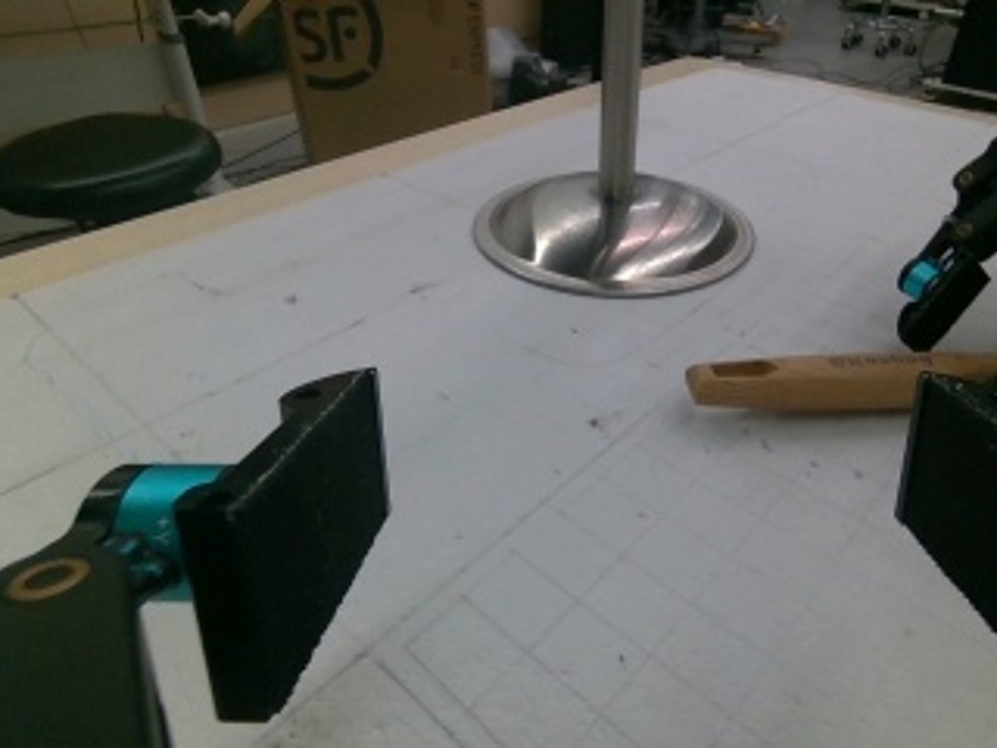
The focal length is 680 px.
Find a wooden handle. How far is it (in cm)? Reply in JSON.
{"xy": [855, 381], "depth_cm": 23.8}
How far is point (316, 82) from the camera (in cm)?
173.1
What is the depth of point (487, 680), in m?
0.167
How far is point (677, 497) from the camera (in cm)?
21.7
